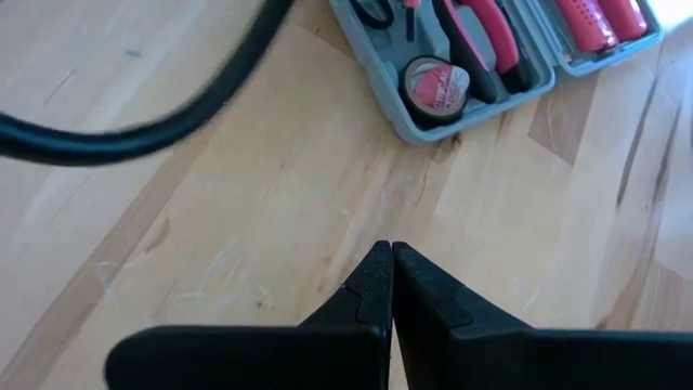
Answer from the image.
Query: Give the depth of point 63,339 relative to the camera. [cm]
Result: 15.2 centimetres
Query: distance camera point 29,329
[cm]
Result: 15.0 centimetres
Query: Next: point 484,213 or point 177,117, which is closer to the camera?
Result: Point 177,117
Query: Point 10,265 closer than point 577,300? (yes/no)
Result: Yes
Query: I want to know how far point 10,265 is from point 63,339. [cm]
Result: 4.0 centimetres
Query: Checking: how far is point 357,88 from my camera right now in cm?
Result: 21.9 centimetres
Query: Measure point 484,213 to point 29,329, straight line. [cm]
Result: 24.3 centimetres
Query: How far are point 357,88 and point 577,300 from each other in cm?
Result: 20.3 centimetres
